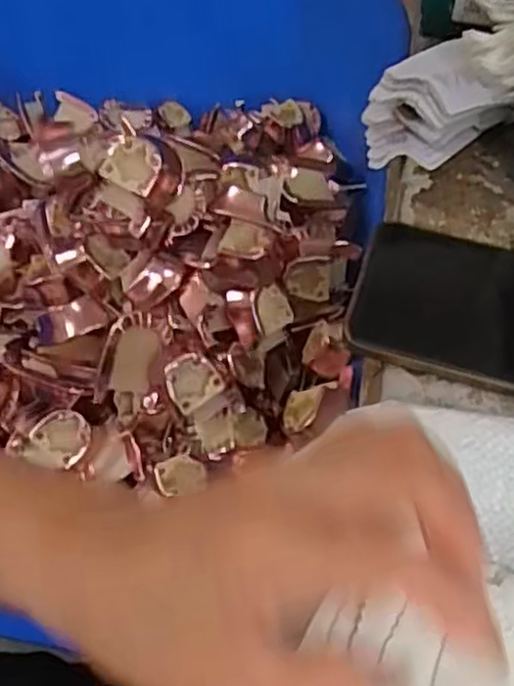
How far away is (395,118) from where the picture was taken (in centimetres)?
40.0

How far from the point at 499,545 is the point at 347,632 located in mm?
116

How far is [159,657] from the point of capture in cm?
20.2

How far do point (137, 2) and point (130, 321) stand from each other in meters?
0.494

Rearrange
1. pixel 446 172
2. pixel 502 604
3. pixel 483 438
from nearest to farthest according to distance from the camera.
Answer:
1. pixel 502 604
2. pixel 483 438
3. pixel 446 172

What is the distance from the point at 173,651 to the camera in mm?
200

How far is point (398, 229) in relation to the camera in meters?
0.365

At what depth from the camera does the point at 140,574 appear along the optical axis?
0.205 metres

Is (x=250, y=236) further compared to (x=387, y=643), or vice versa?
(x=250, y=236)

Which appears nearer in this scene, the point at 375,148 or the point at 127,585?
the point at 127,585

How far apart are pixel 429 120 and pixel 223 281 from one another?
150 mm

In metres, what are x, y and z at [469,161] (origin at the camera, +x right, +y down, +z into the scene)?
(0.121, -0.103, 0.399)

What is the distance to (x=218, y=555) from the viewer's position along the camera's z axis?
0.193 metres

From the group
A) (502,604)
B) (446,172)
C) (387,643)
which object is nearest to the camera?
(387,643)

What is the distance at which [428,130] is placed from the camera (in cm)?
39.2

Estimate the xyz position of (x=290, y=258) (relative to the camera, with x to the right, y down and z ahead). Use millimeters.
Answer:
(21, -51, 440)

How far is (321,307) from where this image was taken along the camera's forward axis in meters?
0.461

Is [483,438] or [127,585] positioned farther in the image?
[483,438]

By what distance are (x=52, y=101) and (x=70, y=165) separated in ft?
1.297

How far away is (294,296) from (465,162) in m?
0.129

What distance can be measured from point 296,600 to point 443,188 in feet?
0.882

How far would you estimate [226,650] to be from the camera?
0.194 meters

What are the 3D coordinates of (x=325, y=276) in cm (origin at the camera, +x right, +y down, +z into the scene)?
(4.3, -4.1, 44.6)
